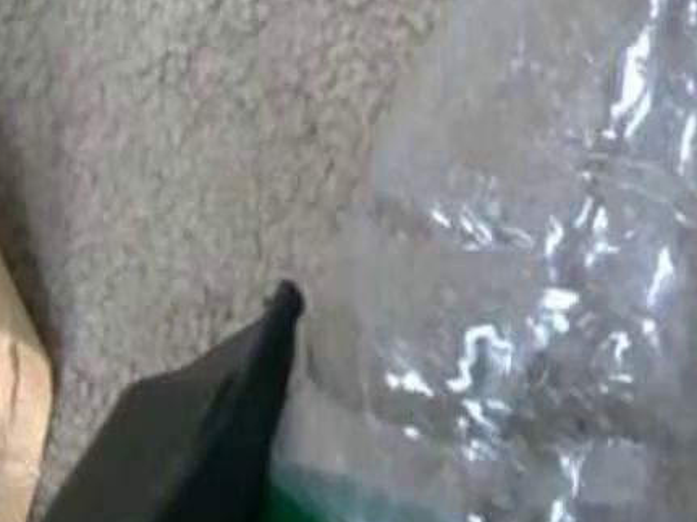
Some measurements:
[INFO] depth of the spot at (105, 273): 16.2 centimeters
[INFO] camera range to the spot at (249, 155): 15.3 centimeters
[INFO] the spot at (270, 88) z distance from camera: 15.3 centimeters
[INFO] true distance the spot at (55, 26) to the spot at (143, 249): 4.0 centimeters
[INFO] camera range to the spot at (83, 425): 15.9 centimeters
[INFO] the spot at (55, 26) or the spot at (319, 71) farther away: the spot at (55, 26)
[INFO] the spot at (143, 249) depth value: 15.9 centimeters
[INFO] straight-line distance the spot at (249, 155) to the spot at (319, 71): 1.7 centimeters
